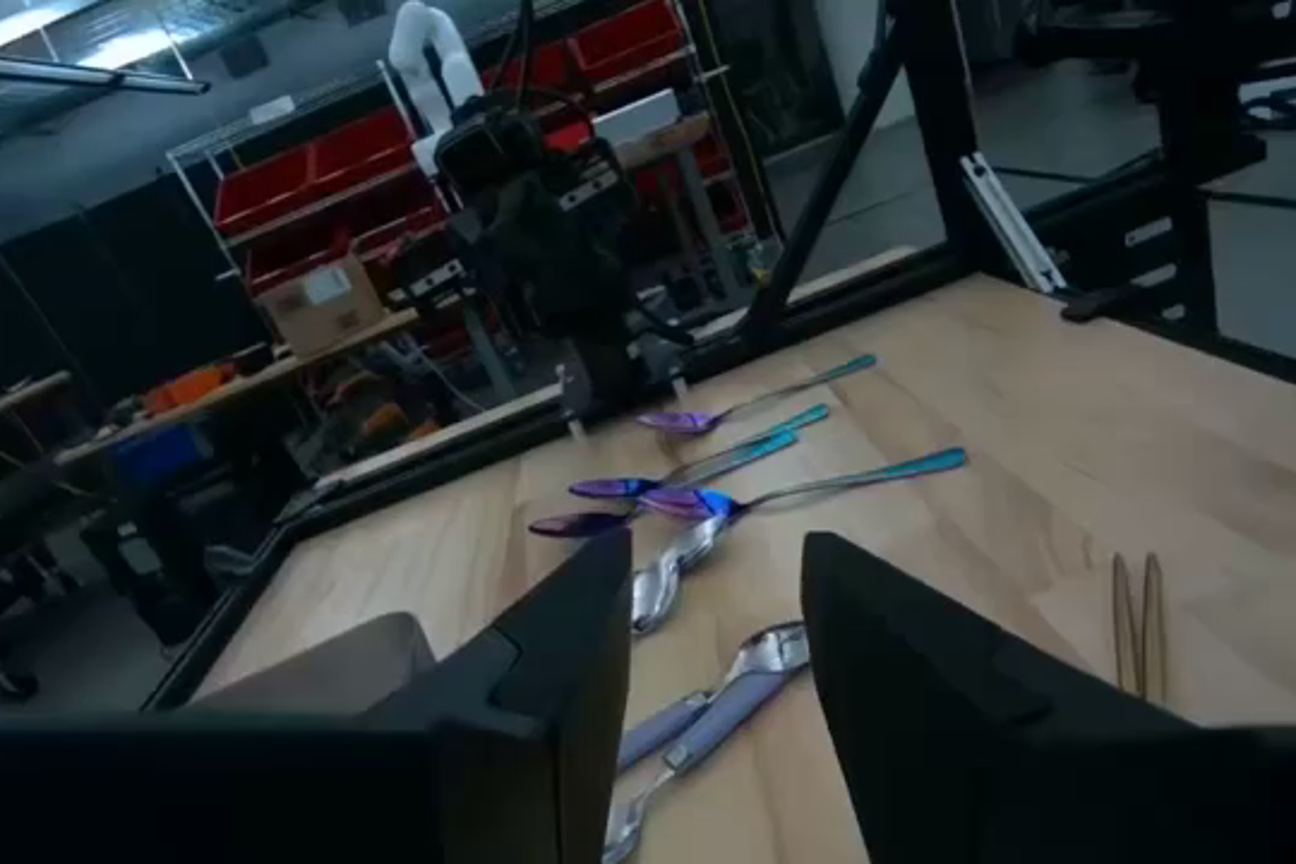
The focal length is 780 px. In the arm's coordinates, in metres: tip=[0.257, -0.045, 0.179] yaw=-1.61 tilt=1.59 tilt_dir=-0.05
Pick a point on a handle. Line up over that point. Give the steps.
Handle: at (754, 687)
Where the gripper would land: below the picture
Offset right in the picture ≈ -0.028 m
Offset up in the picture ≈ 0.201 m
Picture right, in the arm's axes = (cos(yaw), sin(yaw)) = (cos(-1.61), sin(-1.61)) = (-0.039, -0.999)
Picture up, in the arm's axes = (-sin(yaw), cos(yaw)) = (0.999, -0.039)
Move = offset right × picture right + offset up × picture up = -0.028 × (-0.039, -0.999) + 0.201 × (0.999, -0.039) = (0.202, 0.020) m
Target = tip + move = (0.257, -0.045) + (0.202, 0.020) = (0.459, -0.025) m
Distance to move = √(0.202² + 0.020²) = 0.203 m
Already lined up (within 0.02 m)? 0.203 ≥ 0.02, so no
